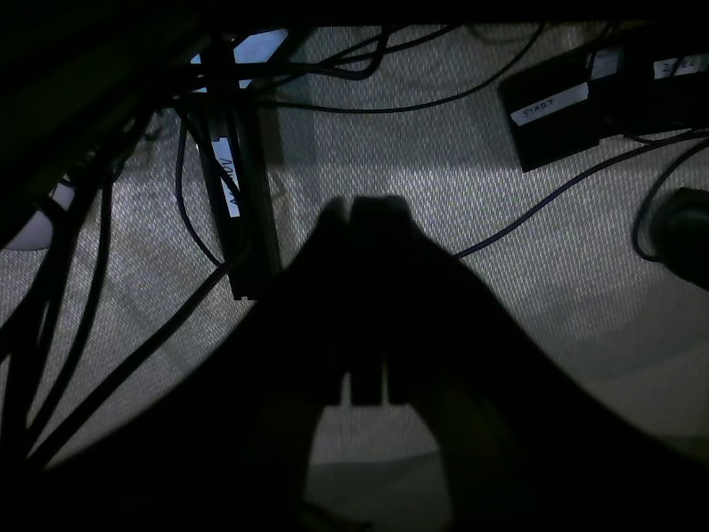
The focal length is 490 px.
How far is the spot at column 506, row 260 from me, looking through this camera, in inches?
28.1 inches
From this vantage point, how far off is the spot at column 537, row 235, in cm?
68.8 centimetres
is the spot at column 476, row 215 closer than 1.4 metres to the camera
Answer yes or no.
Yes
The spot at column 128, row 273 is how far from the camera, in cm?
72.6 centimetres
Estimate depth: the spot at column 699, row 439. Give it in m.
0.918 metres
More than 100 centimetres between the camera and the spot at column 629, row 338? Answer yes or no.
No
